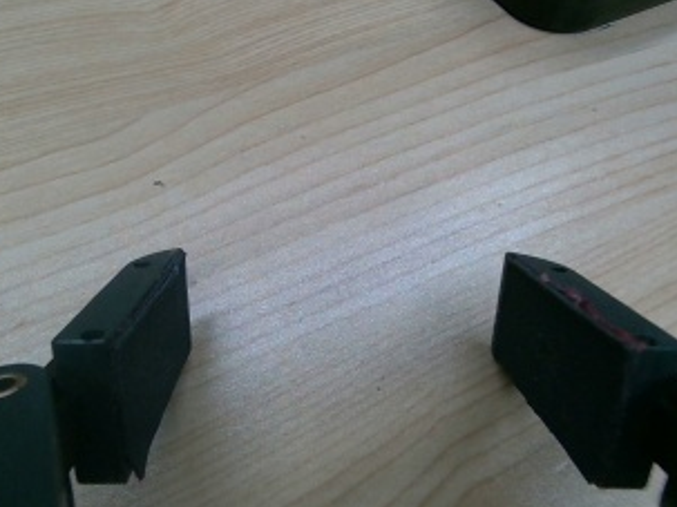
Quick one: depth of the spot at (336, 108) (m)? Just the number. 0.144
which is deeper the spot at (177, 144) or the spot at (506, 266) spot at (177, 144)
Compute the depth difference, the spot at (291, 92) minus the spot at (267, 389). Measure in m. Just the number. 0.043
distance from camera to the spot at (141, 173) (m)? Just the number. 0.127
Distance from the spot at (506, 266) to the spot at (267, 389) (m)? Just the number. 0.054
